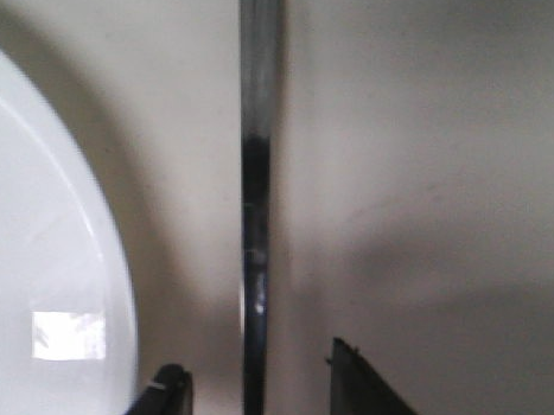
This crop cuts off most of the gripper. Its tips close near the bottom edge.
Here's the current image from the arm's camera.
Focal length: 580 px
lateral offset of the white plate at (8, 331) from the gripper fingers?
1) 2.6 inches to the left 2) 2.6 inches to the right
1
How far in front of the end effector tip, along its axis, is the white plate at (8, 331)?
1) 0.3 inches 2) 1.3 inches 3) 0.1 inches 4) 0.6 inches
2
